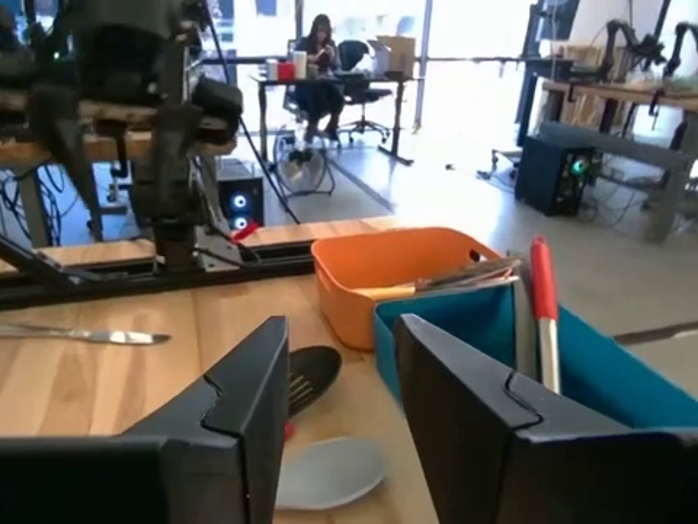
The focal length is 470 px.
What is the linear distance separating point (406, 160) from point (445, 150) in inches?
16.28

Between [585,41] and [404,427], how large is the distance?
4310 mm

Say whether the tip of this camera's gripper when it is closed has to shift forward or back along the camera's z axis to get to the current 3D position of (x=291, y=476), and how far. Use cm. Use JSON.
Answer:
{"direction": "forward", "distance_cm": 23.0}

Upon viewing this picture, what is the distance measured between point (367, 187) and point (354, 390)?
369.3 centimetres

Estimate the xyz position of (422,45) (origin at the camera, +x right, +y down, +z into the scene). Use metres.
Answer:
(0.701, -2.085, 4.631)

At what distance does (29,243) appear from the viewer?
1521 millimetres

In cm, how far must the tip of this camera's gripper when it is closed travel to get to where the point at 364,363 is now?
39.2

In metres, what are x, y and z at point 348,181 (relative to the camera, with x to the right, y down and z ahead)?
(-0.014, -0.706, 4.170)

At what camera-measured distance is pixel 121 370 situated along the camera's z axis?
45.5 cm

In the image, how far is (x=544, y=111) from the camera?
392.3 cm

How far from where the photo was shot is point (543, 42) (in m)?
3.979

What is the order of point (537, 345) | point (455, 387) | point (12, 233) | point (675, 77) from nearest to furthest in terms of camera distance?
point (455, 387), point (537, 345), point (12, 233), point (675, 77)

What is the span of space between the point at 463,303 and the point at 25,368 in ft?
1.479

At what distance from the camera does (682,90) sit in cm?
310.1

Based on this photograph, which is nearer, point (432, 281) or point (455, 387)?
point (455, 387)

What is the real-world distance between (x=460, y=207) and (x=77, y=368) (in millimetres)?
3455

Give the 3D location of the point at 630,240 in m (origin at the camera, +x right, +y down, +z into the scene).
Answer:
(1.805, -0.136, 3.208)

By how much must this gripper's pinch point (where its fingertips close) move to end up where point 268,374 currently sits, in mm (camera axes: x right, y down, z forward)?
(-13, 0, -35)

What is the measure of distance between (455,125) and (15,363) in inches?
191.84

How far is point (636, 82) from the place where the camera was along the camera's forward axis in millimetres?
3463

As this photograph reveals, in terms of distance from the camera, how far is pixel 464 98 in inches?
186.32

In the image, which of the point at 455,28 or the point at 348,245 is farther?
the point at 455,28

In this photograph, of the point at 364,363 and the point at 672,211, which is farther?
the point at 672,211

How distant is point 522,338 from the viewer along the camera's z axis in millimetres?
444

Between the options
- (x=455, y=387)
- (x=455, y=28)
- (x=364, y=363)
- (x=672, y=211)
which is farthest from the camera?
(x=455, y=28)

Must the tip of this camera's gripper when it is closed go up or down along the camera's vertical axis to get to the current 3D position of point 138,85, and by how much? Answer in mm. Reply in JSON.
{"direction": "up", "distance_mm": 144}

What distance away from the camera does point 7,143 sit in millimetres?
1387
